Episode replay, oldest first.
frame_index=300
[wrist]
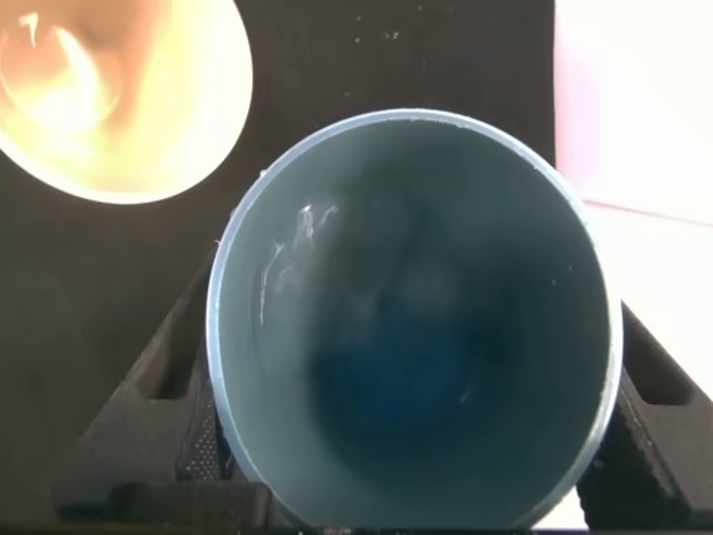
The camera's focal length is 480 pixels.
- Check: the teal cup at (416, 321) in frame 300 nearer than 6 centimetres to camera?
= nope
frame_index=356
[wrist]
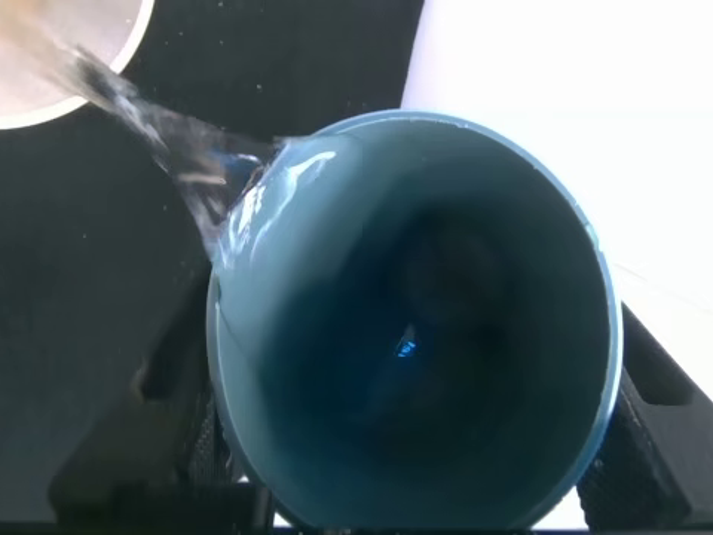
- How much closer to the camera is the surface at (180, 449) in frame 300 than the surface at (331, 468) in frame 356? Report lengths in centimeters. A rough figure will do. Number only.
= 2
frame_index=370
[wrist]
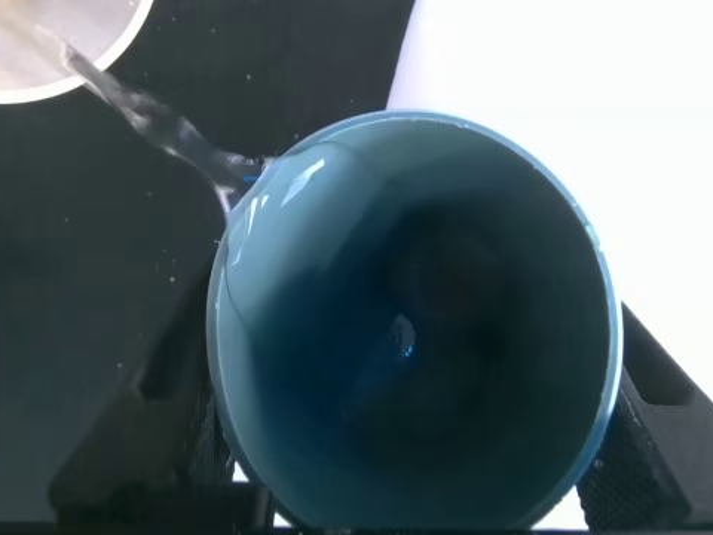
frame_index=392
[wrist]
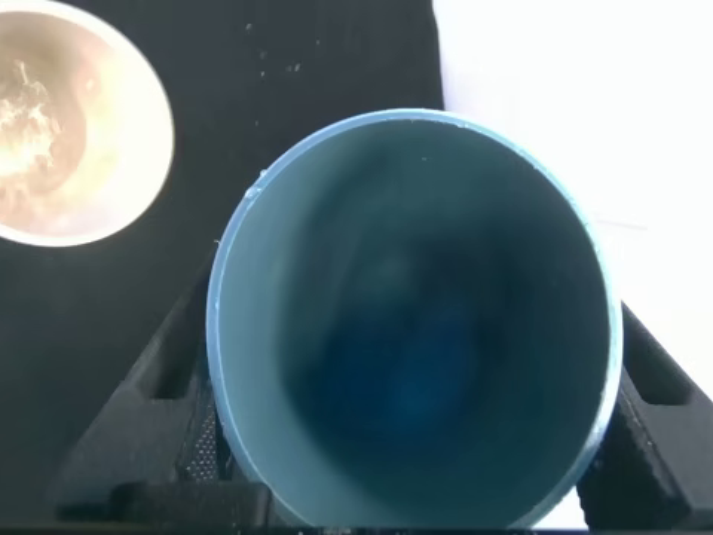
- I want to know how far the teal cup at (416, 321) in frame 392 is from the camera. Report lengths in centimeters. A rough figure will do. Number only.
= 13
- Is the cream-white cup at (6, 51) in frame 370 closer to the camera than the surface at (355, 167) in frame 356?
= nope
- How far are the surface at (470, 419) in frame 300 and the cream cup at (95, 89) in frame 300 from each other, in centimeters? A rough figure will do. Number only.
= 22
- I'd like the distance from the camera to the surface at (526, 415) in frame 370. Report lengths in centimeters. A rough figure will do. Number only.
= 10
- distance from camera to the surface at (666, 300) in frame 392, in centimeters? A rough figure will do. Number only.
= 50
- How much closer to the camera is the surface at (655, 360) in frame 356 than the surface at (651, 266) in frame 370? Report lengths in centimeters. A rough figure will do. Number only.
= 38
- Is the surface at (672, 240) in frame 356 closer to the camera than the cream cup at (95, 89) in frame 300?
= nope
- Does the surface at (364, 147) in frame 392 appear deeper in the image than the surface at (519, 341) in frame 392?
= nope
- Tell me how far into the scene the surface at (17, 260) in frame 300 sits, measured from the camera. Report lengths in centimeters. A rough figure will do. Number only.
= 22
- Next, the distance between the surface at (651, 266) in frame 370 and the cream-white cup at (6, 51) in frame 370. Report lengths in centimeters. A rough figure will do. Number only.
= 51
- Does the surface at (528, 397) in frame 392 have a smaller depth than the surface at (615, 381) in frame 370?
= nope
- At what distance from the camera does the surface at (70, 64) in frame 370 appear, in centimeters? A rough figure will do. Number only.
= 13
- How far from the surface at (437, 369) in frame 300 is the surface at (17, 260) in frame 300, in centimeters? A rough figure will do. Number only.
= 20
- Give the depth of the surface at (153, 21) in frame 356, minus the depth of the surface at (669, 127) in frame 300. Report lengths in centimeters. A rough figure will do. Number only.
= -18
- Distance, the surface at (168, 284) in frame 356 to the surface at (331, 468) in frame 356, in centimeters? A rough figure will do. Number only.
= 29
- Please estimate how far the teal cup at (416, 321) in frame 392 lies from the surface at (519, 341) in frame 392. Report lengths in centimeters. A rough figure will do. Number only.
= 3
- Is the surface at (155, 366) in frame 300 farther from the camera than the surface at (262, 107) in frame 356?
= nope
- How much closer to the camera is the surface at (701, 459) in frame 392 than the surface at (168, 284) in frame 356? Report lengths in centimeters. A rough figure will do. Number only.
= 28
